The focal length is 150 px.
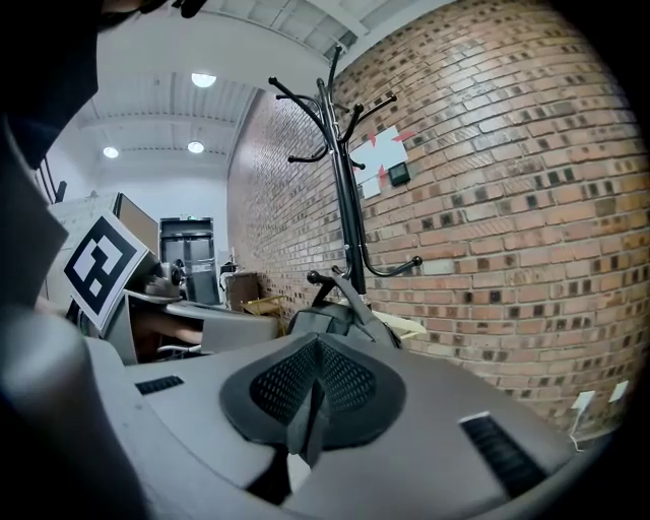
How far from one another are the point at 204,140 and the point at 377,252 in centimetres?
592.5

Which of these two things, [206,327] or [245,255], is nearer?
[206,327]

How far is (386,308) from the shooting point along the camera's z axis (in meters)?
0.695

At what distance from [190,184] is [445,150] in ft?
19.135

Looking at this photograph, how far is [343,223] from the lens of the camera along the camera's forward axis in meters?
0.335

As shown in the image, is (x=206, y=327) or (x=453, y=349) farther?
(x=453, y=349)

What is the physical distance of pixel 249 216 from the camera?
2.311 meters

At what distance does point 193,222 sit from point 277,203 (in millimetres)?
4013

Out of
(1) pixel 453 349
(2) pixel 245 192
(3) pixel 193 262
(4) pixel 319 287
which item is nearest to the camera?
(1) pixel 453 349

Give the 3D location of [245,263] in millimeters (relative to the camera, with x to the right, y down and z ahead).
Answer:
(-1491, 86, 2725)

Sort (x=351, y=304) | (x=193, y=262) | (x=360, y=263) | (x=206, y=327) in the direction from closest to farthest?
(x=206, y=327), (x=351, y=304), (x=360, y=263), (x=193, y=262)

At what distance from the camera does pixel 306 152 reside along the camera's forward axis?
3.485 ft

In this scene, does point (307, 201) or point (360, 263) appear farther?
point (307, 201)

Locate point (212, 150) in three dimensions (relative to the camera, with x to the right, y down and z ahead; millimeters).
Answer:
(-3712, -3621, 3824)

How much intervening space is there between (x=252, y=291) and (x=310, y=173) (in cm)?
161.2

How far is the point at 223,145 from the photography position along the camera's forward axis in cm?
378.4

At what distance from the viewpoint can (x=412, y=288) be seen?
595 millimetres

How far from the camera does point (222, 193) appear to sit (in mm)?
4109

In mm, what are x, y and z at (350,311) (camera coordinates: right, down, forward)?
(51, 99, 280)

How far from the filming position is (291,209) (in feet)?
4.179

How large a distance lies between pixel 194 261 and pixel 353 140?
16.043 ft

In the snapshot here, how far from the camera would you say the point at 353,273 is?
1.065ft

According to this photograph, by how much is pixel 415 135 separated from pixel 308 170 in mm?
782
